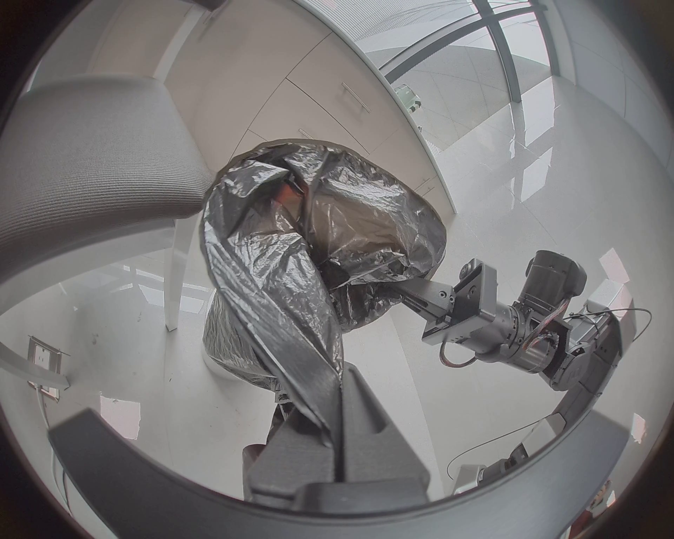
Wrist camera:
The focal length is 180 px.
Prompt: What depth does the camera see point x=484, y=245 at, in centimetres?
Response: 93.5 centimetres

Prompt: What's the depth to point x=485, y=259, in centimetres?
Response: 92.7 centimetres

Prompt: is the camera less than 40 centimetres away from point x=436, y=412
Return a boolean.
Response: false

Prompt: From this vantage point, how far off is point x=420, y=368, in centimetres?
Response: 102.2 centimetres

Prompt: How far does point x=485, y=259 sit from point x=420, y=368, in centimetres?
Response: 80.7 centimetres

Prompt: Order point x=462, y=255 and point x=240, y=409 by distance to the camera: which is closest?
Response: point x=240, y=409

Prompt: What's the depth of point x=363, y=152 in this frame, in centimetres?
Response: 69.0 centimetres

